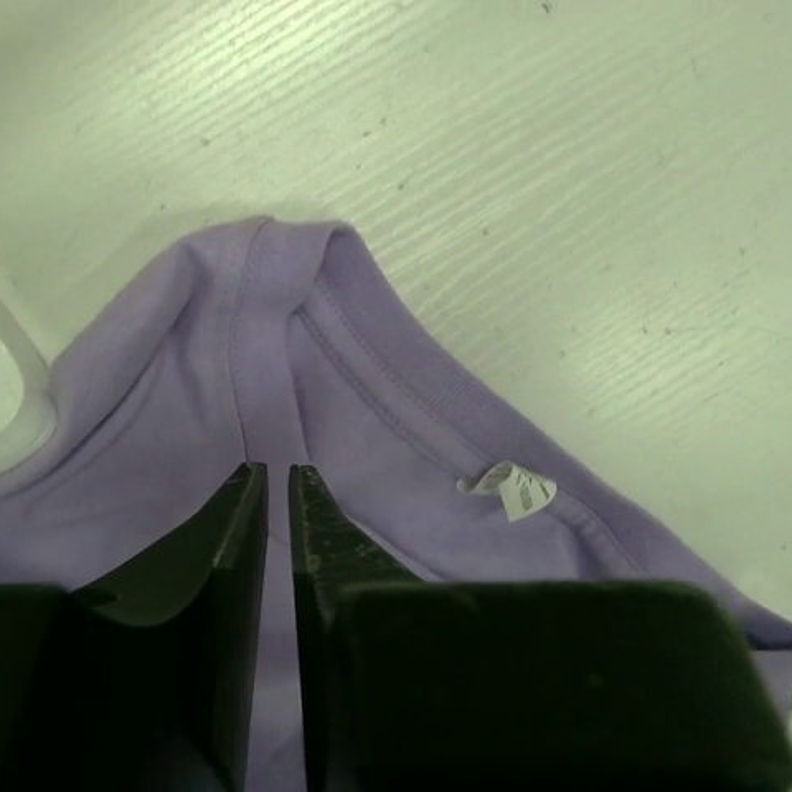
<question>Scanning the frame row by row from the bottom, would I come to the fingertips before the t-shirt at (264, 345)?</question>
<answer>yes</answer>
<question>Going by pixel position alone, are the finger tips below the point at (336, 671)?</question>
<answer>no</answer>
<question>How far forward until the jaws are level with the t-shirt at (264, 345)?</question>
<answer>0.047 m</answer>
